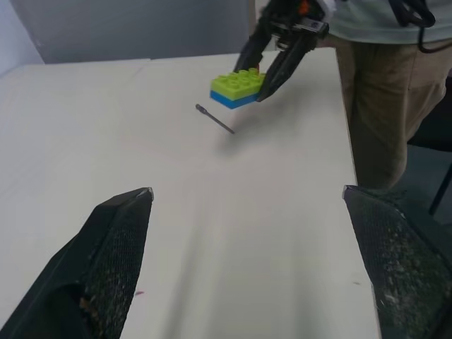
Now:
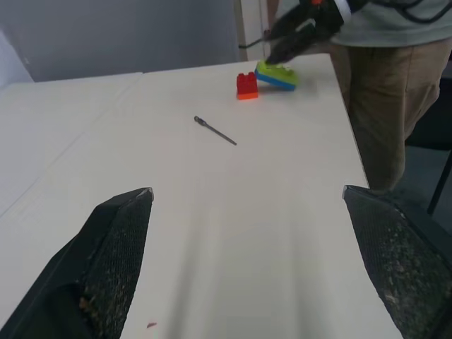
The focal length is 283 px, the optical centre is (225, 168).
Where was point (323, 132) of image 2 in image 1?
[317, 125]
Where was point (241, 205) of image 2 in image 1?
[233, 190]
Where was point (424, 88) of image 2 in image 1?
[427, 87]
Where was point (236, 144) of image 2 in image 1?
[235, 134]
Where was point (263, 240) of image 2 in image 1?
[249, 222]
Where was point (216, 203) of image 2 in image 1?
[209, 187]
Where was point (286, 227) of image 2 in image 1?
[272, 211]
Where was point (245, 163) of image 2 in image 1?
[240, 151]
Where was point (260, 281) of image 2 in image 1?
[243, 258]
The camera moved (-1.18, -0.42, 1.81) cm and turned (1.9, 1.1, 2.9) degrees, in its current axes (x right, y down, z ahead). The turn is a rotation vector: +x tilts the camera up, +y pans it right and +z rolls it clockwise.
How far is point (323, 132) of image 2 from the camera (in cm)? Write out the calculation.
In image 1: (317, 125)
Lens distortion: small
With the camera's turn undone = (317, 125) rotated by (-1.9, -1.1, -2.9) degrees = (309, 130)
Disparity in x = 309 - 323 = -14 px
Pixels from centre = 309 - 225 = 84 px
Depth = (focal length × move right - pixels from centre × move ahead) / disparity = (283 × (-1.18) - 84 × 1.81) / (-14) = (-333.94 - 152.04) / (-14) = -485.98 / (-14) = 34.7 cm
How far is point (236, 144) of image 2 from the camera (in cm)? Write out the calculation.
In image 1: (235, 134)
Lens distortion: small
With the camera's turn undone = (235, 134) rotated by (-1.9, -1.1, -2.9) degrees = (228, 143)
Disparity in x = 228 - 236 = -8 px, too small to triangulate
Depth ≈ 35.4 cm
